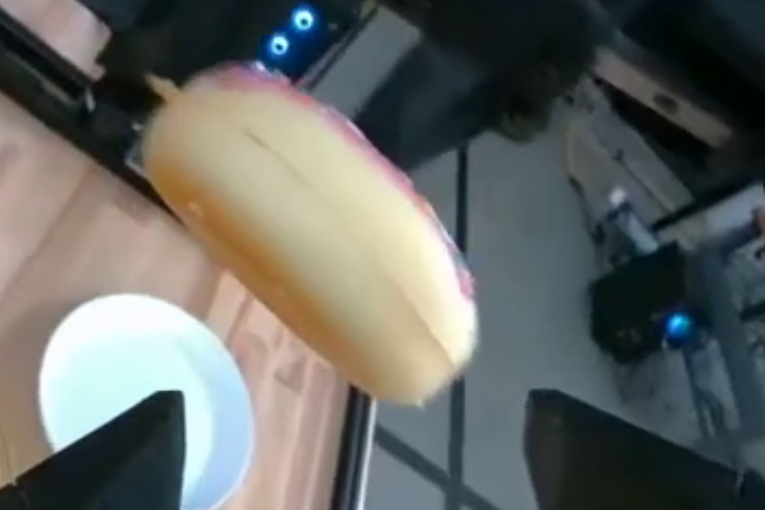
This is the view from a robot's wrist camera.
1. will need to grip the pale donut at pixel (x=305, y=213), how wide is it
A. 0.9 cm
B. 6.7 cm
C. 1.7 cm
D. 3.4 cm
D. 3.4 cm
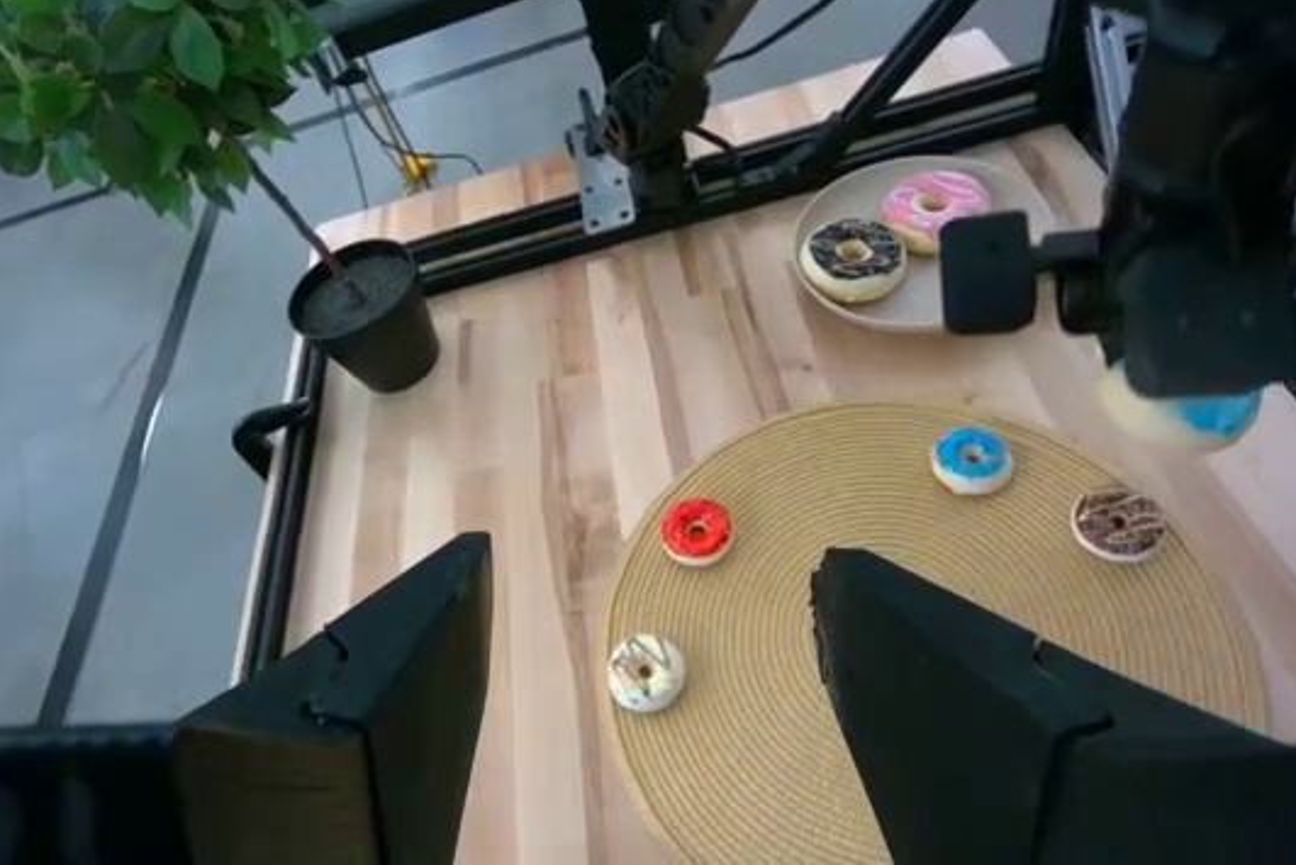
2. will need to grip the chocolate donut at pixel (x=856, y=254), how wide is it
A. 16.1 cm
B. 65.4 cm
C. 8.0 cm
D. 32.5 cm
C. 8.0 cm
